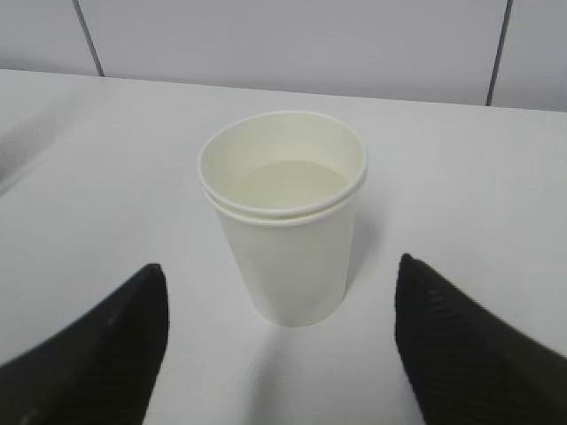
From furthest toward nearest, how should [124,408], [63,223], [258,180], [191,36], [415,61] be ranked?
[191,36] → [415,61] → [63,223] → [258,180] → [124,408]

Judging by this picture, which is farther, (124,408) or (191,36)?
(191,36)

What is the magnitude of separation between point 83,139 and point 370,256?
280mm

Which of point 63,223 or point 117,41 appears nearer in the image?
point 63,223

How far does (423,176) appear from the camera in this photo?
0.305 metres

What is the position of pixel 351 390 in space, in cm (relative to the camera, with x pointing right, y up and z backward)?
(2.9, -8.6, -19.4)

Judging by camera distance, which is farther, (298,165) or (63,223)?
(63,223)

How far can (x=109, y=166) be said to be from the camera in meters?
0.353

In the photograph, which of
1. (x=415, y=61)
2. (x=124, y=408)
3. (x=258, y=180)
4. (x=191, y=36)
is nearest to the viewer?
(x=124, y=408)

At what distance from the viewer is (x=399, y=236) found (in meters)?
0.263

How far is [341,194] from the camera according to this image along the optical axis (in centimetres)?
16.9

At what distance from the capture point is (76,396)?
0.069 m

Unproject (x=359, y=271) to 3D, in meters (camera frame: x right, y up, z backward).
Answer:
(0.042, -0.042, -0.247)

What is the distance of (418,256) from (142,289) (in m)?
0.184

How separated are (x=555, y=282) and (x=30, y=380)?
24.0 centimetres

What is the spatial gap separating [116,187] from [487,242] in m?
0.259

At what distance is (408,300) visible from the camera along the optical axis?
0.111m

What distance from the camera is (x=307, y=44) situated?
398 millimetres

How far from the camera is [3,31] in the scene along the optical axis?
51.3cm

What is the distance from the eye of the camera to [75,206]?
317 millimetres

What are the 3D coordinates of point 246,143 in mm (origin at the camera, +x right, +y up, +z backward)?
(-19, 26, -215)

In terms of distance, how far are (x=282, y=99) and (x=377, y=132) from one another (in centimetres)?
10.6

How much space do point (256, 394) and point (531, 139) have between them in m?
0.268
